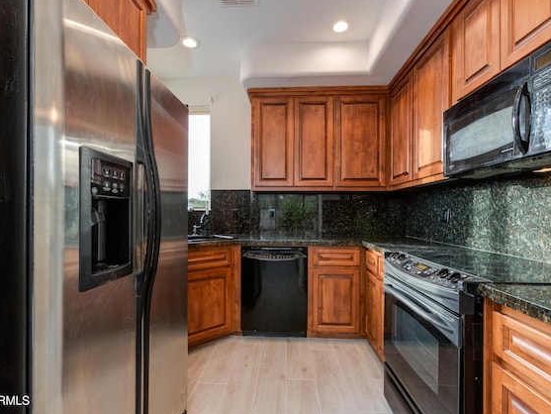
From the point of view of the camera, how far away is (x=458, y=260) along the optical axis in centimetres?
147

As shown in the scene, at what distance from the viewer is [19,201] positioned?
0.67m

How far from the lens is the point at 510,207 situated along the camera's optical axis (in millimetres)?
1660

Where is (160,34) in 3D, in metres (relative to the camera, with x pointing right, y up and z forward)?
(-0.77, 1.16, 1.96)

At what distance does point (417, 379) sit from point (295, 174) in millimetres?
1960

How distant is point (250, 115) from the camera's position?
3265 mm

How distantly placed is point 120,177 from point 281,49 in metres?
2.18

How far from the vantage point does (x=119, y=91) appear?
963 millimetres

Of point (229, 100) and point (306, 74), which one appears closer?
point (306, 74)

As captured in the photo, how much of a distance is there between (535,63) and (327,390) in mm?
1980

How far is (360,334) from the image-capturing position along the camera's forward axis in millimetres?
2532

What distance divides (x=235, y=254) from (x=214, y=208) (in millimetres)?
822

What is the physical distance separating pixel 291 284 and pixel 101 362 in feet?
5.95

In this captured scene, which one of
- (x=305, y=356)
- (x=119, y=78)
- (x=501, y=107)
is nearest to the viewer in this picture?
(x=119, y=78)

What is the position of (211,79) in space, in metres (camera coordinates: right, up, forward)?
(-0.72, 1.42, 3.27)

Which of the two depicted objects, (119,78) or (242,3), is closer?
(119,78)

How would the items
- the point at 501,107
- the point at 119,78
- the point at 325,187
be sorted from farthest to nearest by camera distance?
the point at 325,187 → the point at 501,107 → the point at 119,78

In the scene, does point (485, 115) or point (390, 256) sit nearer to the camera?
point (485, 115)

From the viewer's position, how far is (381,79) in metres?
2.67

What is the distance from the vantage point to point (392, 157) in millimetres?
2751

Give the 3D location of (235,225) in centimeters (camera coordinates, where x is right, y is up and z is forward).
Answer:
(-44, -20, 322)

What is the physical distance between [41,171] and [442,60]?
215cm

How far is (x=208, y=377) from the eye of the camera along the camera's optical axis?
2008 millimetres
